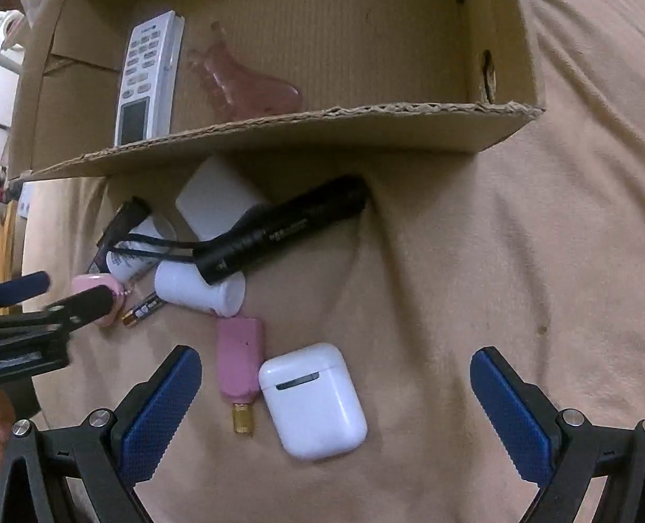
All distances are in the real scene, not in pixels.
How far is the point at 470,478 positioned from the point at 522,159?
0.167m

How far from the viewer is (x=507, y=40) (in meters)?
0.071

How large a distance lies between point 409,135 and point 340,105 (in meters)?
0.076

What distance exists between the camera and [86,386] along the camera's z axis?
0.650 ft

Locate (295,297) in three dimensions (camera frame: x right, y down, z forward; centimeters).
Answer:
(-1.4, 1.8, 16.1)

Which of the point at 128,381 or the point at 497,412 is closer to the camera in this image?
the point at 497,412

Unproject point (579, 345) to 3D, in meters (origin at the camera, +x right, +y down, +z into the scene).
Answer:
(0.125, 0.042, 0.117)

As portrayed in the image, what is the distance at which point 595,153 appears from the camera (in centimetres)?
12.3

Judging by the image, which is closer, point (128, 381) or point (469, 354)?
point (469, 354)

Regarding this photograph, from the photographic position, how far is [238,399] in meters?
0.156

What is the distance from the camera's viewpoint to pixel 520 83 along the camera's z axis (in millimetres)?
69

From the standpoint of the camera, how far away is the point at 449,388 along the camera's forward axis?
0.134 meters

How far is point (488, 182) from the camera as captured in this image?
14.2 centimetres

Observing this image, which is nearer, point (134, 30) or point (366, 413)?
point (366, 413)

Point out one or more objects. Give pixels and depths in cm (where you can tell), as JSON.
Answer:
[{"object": "black flashlight", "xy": [282, 224], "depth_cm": 14.8}, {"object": "pink stick", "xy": [240, 356], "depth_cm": 15.5}, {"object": "cardboard box", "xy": [340, 125]}, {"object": "white remote", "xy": [147, 72], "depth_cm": 17.8}, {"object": "tan sheet", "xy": [575, 235], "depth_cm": 12.4}, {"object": "white earbud case", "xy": [314, 400], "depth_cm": 13.7}]

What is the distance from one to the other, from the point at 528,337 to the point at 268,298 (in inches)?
5.16

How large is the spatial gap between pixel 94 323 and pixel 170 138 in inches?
6.77

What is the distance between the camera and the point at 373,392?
14.4 cm
